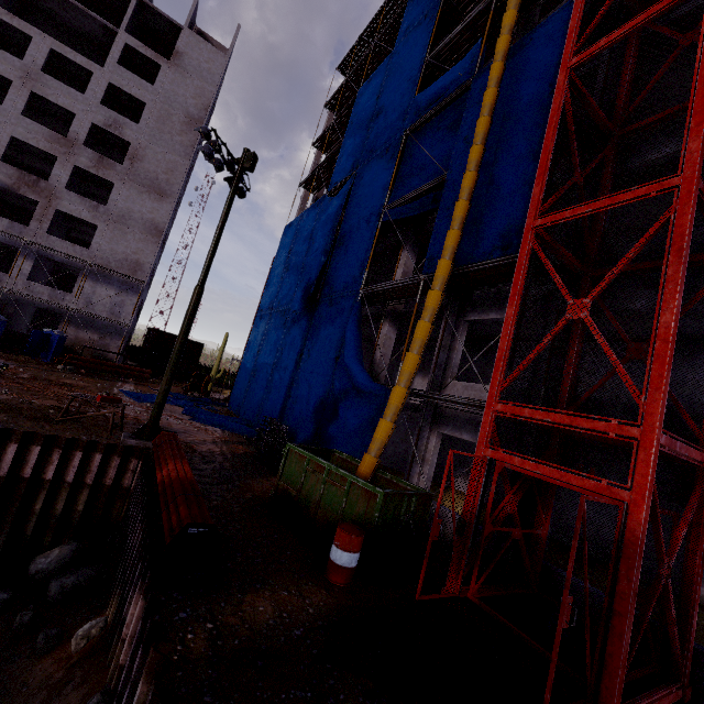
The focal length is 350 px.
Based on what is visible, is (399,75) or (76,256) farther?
(76,256)

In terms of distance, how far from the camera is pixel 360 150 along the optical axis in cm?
2069

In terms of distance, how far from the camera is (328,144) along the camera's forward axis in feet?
101

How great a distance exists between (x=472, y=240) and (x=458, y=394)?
4.89 meters

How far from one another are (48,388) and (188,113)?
95.6 feet

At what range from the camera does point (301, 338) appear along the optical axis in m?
19.4

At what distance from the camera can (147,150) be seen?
3159 cm

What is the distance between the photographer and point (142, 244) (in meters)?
31.6

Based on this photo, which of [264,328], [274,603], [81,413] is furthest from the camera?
[264,328]

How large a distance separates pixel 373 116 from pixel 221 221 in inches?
517

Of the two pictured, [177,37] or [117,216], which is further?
[177,37]

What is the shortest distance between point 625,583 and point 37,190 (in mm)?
39957

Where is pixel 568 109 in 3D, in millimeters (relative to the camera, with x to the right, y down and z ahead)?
(4735, -5313, 7711)

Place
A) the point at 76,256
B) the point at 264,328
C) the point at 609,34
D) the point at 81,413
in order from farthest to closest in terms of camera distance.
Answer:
the point at 76,256 → the point at 264,328 → the point at 81,413 → the point at 609,34

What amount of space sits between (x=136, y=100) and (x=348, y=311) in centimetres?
3312

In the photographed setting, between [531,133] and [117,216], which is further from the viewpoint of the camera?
[117,216]

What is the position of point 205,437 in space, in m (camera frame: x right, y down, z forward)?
(-6.48, 3.76, 15.54)

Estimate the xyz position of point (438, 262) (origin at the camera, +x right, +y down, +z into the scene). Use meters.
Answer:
(2.58, -2.67, 10.50)

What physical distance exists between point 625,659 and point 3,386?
20885 mm

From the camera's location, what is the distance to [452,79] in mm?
14328

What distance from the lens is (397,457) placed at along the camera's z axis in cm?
1897

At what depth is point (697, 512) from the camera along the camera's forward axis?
5.84 meters

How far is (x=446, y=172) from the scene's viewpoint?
12.8 m
